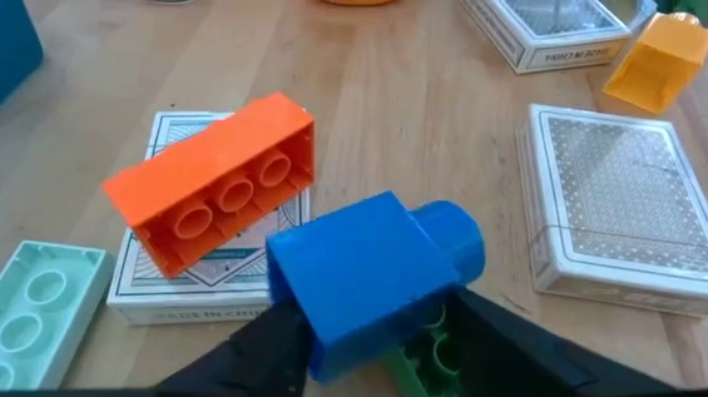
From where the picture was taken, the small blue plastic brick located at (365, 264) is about 4 inches away.
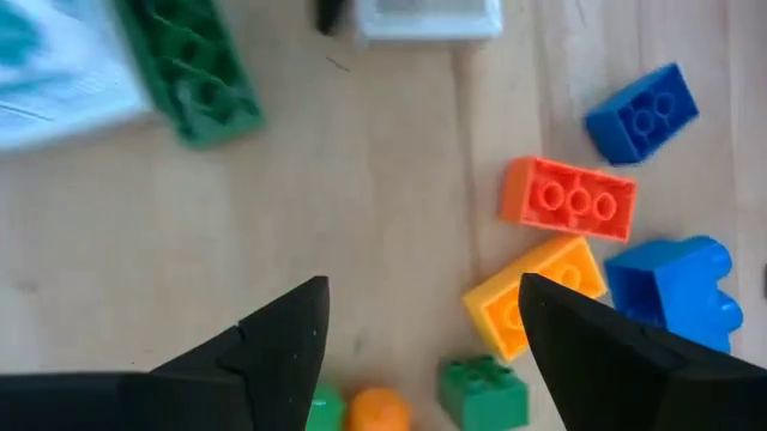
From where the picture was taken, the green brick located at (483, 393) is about 7 inches away.
